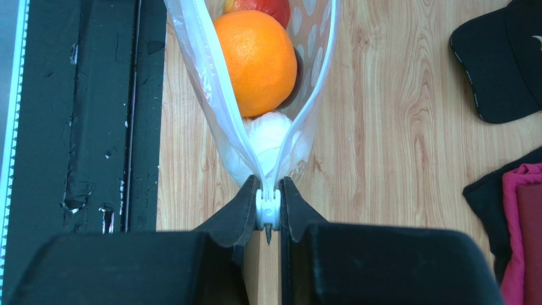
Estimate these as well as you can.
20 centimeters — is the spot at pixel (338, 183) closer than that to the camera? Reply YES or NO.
NO.
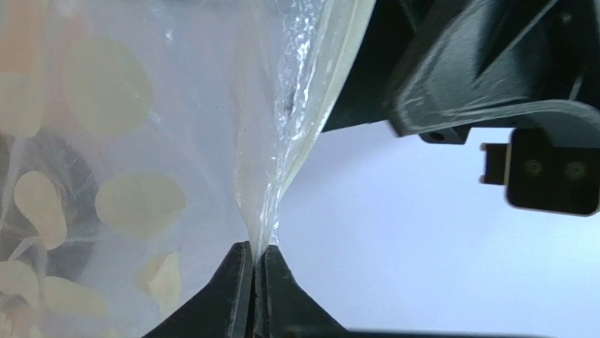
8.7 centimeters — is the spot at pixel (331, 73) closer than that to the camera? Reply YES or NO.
NO.
